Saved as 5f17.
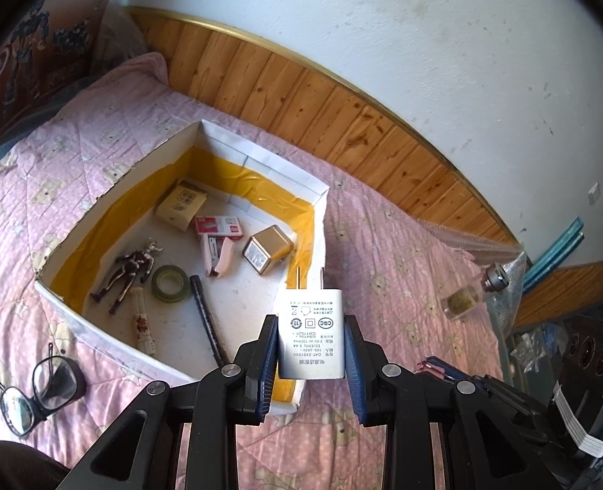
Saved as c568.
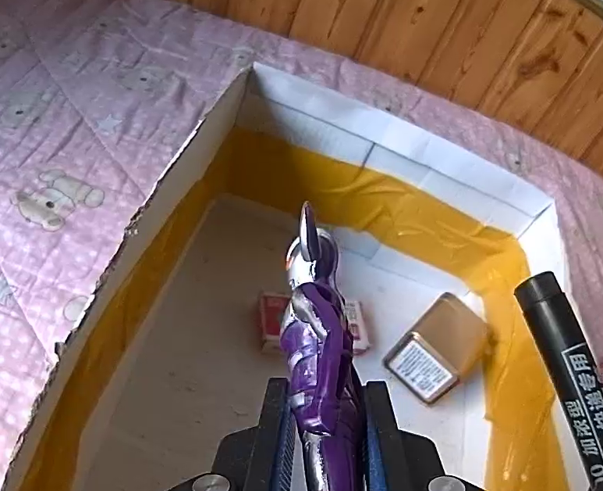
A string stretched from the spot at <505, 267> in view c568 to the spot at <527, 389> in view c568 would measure 0.103 m.
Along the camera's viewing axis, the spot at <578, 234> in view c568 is 0.505 m out.
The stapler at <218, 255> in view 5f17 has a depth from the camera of 0.320 m.
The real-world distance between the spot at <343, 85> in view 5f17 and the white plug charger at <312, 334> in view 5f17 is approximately 0.623 m.
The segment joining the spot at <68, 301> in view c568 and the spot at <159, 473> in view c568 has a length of 0.121 m.
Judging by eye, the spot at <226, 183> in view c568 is 0.348 m from the camera.
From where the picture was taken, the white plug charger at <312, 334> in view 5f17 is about 0.107 m away.
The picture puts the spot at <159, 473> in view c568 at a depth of 0.225 m.
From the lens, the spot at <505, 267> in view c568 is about 0.329 m away.
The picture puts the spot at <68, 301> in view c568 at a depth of 0.275 m.
